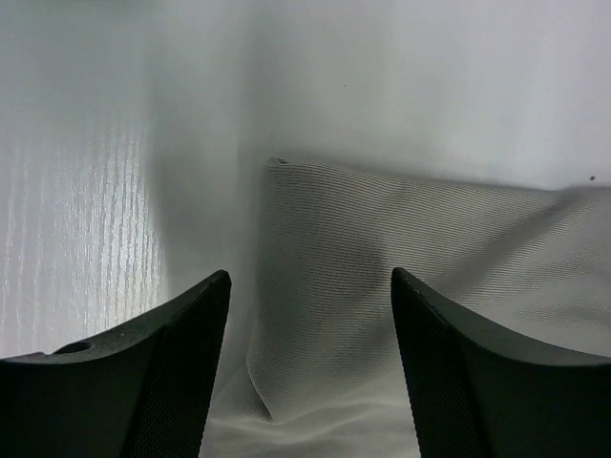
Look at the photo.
range the surface at (401, 147) to the surface at (361, 340)	3 in
est. distance the surface at (564, 109) to the surface at (27, 106)	9 in
front-most of the surface at (551, 176), the surface at (279, 401)	the surface at (279, 401)
closer to viewer the surface at (401, 147) vs the surface at (27, 106)	the surface at (27, 106)
viewer distance to the surface at (361, 340)	6 in
